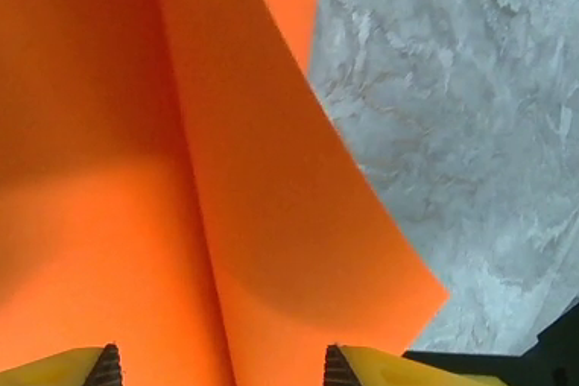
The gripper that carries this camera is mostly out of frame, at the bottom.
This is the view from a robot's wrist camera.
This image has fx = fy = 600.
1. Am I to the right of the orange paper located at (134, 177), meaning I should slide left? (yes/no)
yes
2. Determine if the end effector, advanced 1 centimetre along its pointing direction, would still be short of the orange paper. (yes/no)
yes
